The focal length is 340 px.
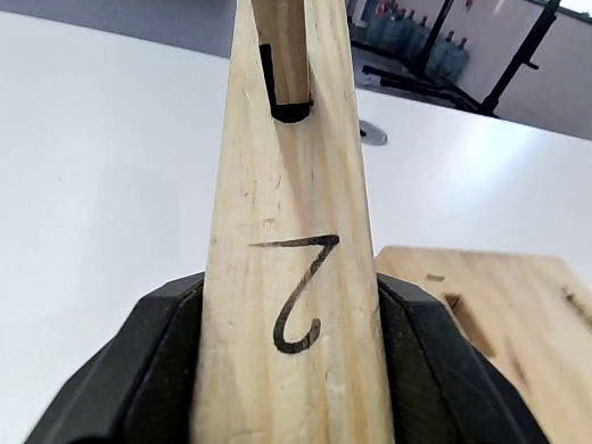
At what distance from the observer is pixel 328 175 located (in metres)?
0.096

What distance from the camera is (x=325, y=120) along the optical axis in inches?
4.17

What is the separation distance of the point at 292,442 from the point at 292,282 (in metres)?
0.033

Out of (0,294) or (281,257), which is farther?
(0,294)

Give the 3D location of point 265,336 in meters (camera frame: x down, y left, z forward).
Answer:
(0.025, 0.007, 0.073)

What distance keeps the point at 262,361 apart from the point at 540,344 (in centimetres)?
16.2

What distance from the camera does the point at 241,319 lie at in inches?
2.99

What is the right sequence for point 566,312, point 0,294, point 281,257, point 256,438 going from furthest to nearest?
point 566,312, point 0,294, point 281,257, point 256,438

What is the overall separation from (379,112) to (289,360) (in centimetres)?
41.8

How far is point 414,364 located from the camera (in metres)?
0.061

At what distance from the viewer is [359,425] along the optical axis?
0.064 metres

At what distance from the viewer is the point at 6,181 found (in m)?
0.193

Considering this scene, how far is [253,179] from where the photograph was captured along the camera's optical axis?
0.097 m

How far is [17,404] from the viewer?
11.4 centimetres

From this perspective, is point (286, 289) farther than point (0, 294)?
No

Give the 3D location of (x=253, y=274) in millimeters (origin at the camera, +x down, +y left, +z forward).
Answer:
(13, 10, 82)

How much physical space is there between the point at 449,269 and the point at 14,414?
0.199m

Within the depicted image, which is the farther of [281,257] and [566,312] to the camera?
[566,312]

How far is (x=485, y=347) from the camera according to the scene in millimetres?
157

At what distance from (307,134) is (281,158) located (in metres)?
0.011

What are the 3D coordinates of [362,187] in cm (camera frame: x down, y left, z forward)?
(-0.9, -1.8, 9.5)

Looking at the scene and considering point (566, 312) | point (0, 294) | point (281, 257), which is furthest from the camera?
point (566, 312)

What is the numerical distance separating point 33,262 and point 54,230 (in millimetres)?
22
